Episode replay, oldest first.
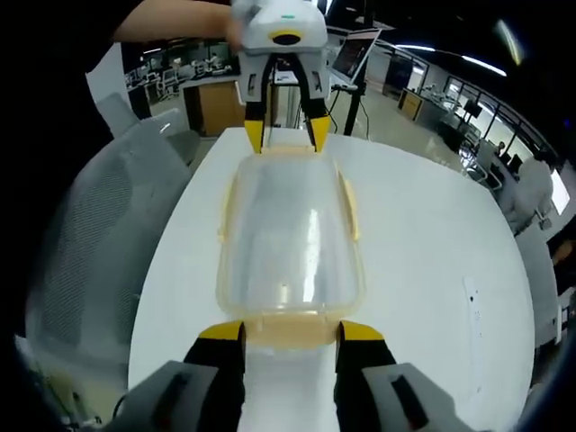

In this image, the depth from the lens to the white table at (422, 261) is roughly eleven inches.
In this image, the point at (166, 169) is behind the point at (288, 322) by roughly eight inches.
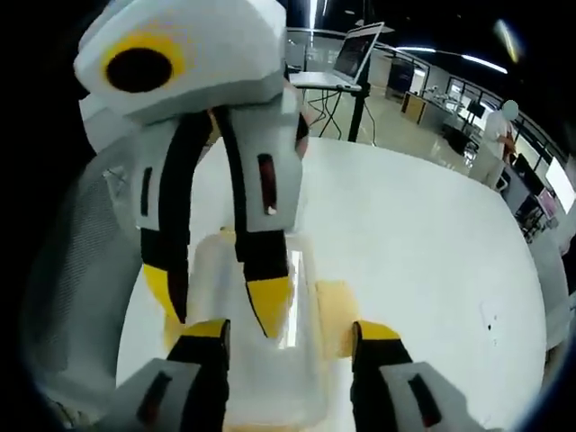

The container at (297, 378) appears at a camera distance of six inches.
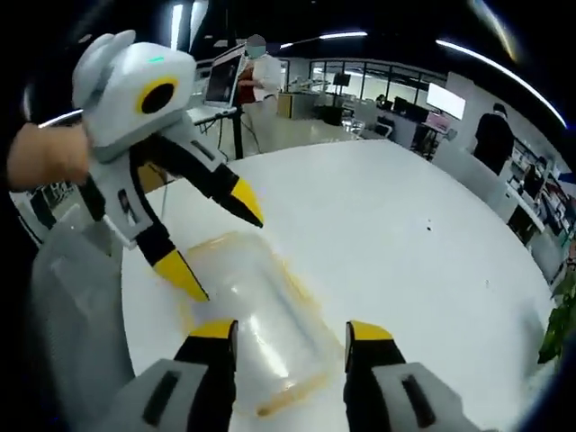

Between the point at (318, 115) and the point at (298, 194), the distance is two hundred five inches.
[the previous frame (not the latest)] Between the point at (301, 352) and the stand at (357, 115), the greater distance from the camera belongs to the stand at (357, 115).
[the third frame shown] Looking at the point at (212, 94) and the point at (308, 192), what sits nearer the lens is the point at (308, 192).
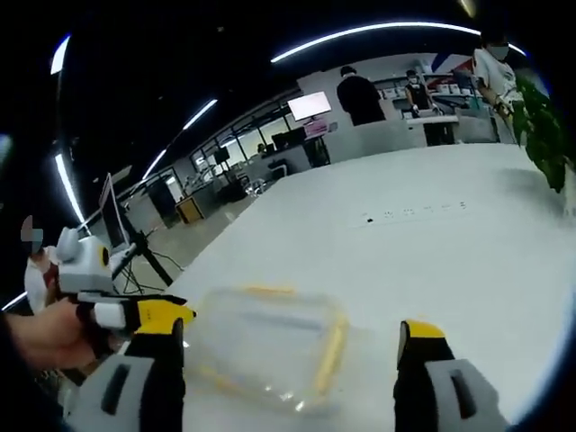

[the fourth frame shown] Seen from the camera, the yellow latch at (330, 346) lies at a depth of seven inches.
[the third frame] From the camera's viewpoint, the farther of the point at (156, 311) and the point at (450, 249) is the point at (450, 249).
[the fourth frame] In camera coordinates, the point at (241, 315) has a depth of eleven inches.
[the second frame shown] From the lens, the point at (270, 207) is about three inches away.
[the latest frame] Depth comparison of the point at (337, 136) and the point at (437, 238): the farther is the point at (337, 136).
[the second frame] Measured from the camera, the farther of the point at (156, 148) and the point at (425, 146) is the point at (425, 146).
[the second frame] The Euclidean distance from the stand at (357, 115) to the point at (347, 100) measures one hundred fifty-one inches.
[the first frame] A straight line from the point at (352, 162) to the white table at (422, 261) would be eleven inches long.
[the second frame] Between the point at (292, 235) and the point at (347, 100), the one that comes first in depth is the point at (292, 235).
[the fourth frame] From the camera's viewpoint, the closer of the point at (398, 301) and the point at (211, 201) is the point at (398, 301).
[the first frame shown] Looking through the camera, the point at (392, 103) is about one hundred sixty-one inches away.
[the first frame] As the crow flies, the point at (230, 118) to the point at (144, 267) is seventy-six inches.
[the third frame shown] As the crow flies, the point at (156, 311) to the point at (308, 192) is fifteen inches.
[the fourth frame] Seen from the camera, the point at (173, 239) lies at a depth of one hundred sixty-six inches.
